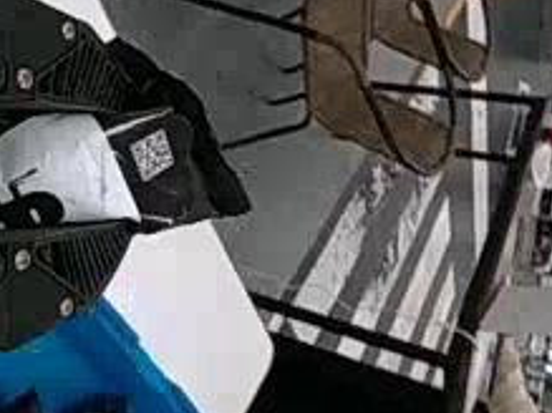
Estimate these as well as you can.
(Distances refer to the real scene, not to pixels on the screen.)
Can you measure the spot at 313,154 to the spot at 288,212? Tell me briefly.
~1 ft

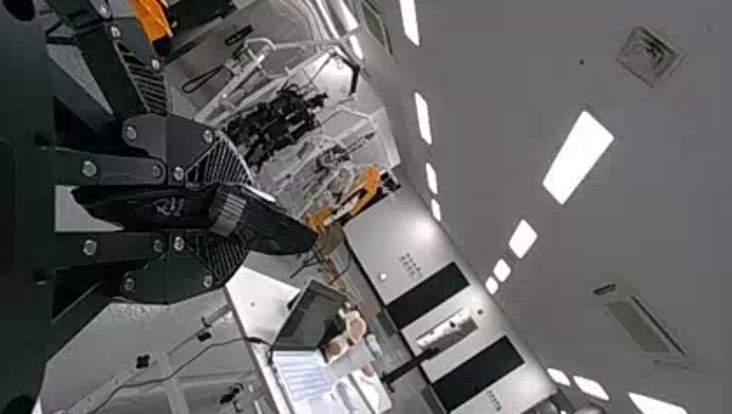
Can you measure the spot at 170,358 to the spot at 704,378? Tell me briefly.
~13 ft

